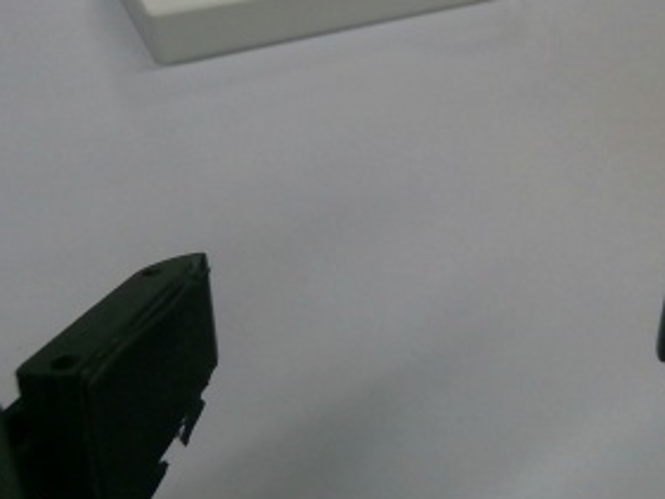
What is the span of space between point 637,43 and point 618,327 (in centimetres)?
20.8

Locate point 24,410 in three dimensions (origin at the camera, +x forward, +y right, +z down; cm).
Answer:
(6.4, -3.6, 1.9)

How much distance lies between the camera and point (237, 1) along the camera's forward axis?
0.237 m

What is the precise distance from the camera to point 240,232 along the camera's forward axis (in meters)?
0.186

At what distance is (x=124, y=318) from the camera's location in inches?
2.91

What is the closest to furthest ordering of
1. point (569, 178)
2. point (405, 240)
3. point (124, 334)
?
1. point (124, 334)
2. point (405, 240)
3. point (569, 178)

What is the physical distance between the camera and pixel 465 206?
7.79 inches

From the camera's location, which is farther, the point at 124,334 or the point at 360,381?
the point at 360,381

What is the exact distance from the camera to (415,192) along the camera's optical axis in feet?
0.662

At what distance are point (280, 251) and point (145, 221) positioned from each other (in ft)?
0.161

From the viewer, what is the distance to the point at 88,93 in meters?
0.230

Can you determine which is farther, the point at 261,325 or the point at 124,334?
the point at 261,325

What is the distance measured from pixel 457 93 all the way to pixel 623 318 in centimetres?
13.1

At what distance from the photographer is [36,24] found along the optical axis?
0.851 feet

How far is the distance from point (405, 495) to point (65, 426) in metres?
0.097

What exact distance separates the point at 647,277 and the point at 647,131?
0.309 feet

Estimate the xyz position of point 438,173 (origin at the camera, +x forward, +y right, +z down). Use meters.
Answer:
(0.209, 0.044, -0.031)

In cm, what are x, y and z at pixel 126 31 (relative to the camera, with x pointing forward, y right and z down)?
(26.0, -10.0, -10.6)

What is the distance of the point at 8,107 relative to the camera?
8.75 inches

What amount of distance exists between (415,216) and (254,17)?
12.9cm

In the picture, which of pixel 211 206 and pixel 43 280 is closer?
pixel 43 280

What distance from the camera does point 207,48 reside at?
0.245 meters

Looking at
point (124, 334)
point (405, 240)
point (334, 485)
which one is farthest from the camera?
point (405, 240)
